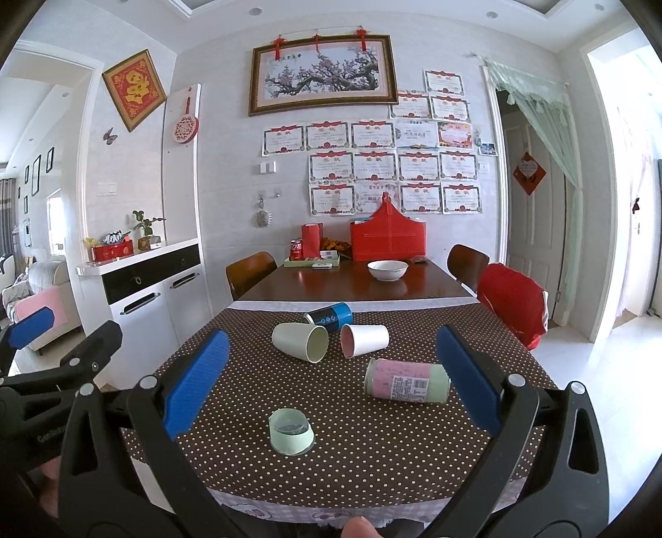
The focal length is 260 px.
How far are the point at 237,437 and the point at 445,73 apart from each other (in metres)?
2.048

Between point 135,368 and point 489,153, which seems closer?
point 135,368

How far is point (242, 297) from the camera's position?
35.72 inches

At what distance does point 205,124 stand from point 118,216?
91.3cm

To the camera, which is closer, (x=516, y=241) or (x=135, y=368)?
(x=135, y=368)

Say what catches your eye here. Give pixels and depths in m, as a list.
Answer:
- dotted tablecloth (372, 455): 0.265 m

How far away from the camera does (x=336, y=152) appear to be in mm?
1505

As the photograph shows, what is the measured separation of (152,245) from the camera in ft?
4.063

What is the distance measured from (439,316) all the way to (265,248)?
4.217 feet

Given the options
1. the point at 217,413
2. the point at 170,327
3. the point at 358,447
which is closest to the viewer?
the point at 358,447

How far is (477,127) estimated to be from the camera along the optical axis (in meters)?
1.356

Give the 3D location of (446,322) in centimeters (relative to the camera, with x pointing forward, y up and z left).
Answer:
(63.3, -17.5, -31.1)

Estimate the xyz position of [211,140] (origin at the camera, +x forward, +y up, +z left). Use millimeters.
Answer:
(1564, 856, 882)

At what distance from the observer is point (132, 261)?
1046mm

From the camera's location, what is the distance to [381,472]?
23.4 centimetres

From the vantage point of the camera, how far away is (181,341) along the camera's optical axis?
4.616 ft

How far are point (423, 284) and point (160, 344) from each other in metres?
1.466

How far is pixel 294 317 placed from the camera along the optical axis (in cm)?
73.1
